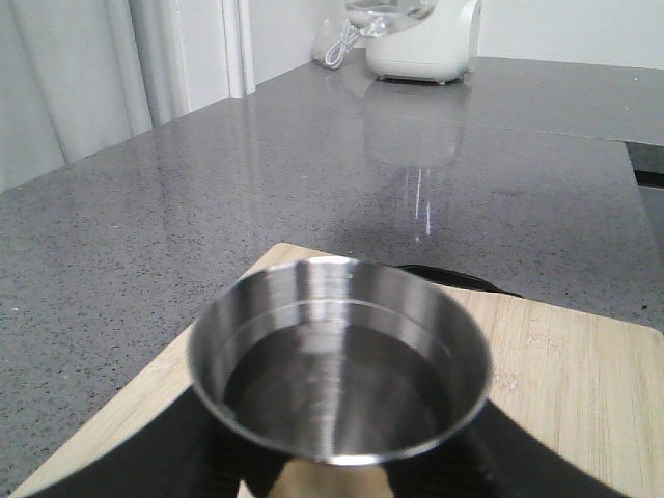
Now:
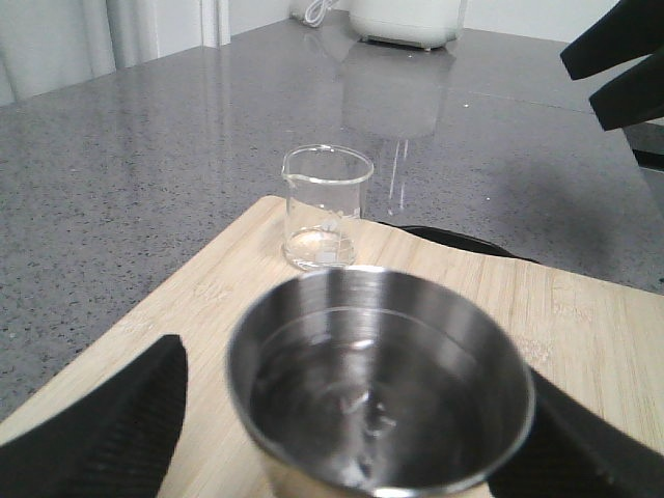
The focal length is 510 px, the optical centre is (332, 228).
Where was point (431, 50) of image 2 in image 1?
[445, 83]
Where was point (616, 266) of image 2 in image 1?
[601, 294]
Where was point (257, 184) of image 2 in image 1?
[274, 230]
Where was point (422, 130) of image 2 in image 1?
[429, 167]
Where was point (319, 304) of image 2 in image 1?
moved
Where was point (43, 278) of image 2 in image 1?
[90, 326]
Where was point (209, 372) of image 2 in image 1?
hidden
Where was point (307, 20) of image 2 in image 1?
[327, 62]
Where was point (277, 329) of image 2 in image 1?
moved
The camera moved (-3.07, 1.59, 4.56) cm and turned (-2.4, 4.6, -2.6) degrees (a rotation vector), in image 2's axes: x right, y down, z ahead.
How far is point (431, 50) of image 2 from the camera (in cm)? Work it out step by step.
In image 1: (445, 83)
Lens distortion: small
Without the rotation = (445, 83) rotated by (2.4, -4.6, 2.6) degrees = (411, 66)
Shift in x = 411 − 431 = -20 px
Pixels from centre = 411 − 332 = 79 px
Depth = (focal length × move right − pixels from centre × move ahead) / shift = (510 × (-3.07) − 79 × 4.56) / (-20) = (-1565.7 − 360.24) / (-20) = -1925.94 / (-20) = 96.3 cm
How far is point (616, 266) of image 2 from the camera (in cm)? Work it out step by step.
In image 1: (601, 294)
Lens distortion: small
Without the rotation = (601, 294) rotated by (2.4, -4.6, 2.6) degrees = (547, 281)
Shift in x = 547 − 616 = -69 px
Pixels from centre = 547 − 332 = 215 px
Depth = (focal length × move right − pixels from centre × move ahead) / shift = (510 × (-3.07) − 215 × 4.56) / (-69) = (-1565.7 − 980.4) / (-69) = -2546.1 / (-69) = 36.9 cm
